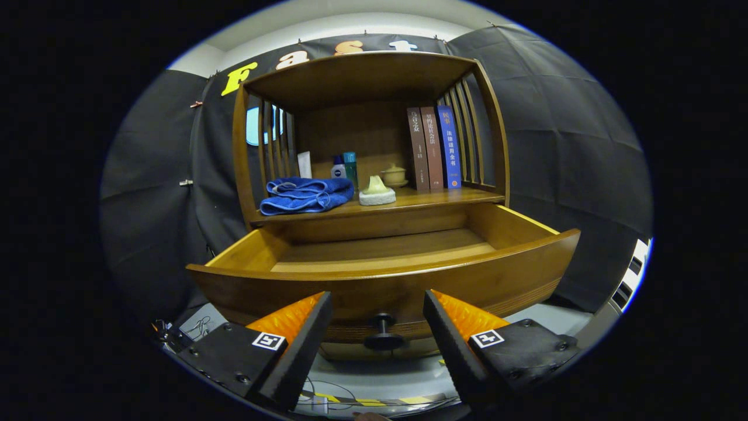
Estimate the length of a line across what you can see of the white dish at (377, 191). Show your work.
Real span: about 6.4 cm
Edge pixels: (360, 192), (392, 188)
Apparent span = sqrt((392 - 360)^2 + (192 - 188)^2) = 32 px
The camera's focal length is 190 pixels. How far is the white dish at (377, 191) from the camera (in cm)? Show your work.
Distance = focal length * real span / apparent span = 190 * 6.4 / 32 = 38.0 cm
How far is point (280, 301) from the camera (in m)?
0.142
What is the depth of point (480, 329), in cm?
7.3
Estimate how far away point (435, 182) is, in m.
0.502
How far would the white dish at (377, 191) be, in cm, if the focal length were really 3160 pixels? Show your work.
Distance = focal length * real span / apparent span = 3160 * 6.4 / 32 = 632.0 cm
